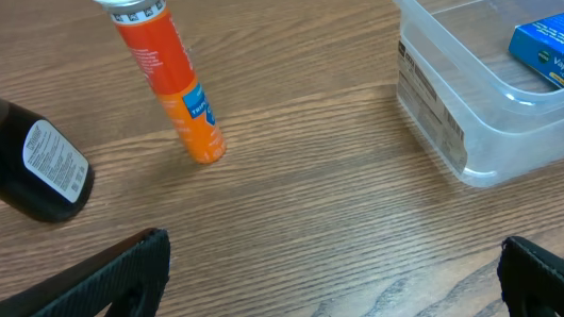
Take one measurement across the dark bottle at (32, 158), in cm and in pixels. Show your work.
True span ~ 5.1 cm
Endpoints: (10, 205), (50, 124)
Span in pixels = sqrt((50 - 10)**2 + (205 - 124)**2) = 90 px
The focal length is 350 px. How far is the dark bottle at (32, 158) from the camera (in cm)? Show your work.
Distance from the camera = focal length * true span / span in pixels = 350 * 5.1 / 90 = 19.8 cm
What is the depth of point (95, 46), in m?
0.360
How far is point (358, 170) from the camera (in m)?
0.253
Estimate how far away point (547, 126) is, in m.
0.210
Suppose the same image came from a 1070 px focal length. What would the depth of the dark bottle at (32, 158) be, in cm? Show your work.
Distance from the camera = focal length * true span / span in pixels = 1070 * 5.1 / 90 = 60.6 cm
